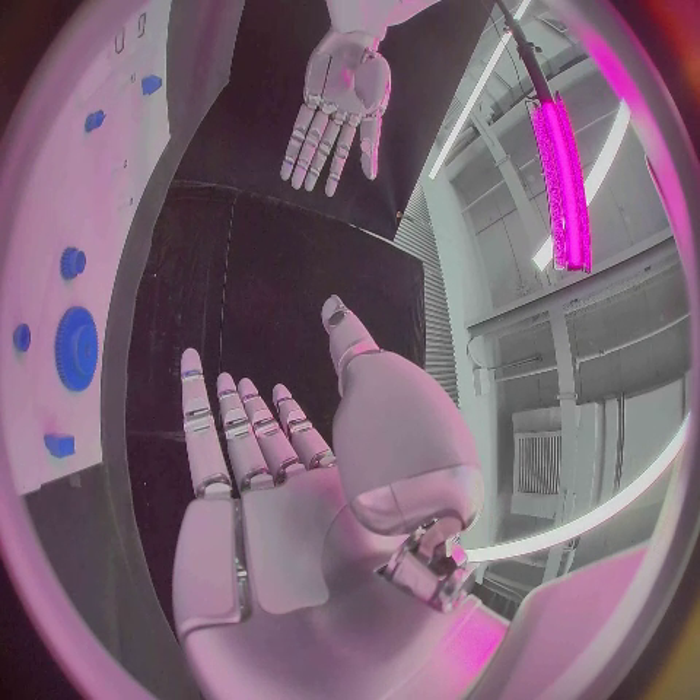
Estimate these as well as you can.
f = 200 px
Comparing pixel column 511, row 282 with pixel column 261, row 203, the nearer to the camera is pixel column 261, row 203.
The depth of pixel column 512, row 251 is 194 cm.
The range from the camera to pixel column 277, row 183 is 70 cm.
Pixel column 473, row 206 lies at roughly 218 cm from the camera.
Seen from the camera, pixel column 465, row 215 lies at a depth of 225 cm.
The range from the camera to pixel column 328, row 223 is 81 cm.
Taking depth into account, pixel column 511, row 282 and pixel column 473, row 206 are 101 cm apart.
